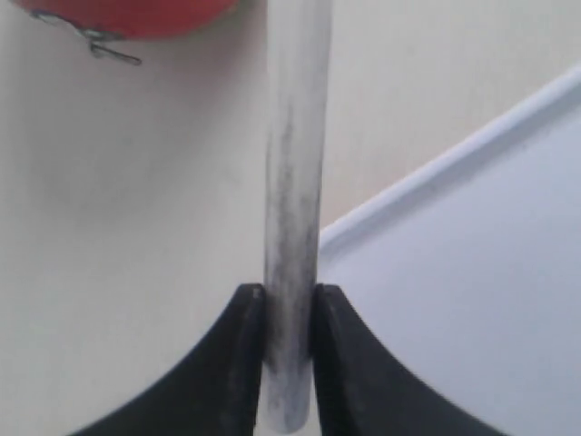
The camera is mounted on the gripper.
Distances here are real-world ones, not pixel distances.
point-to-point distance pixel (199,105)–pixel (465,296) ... 0.175m
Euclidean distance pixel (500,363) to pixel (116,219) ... 0.224m
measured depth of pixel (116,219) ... 0.262m
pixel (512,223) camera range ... 0.225m
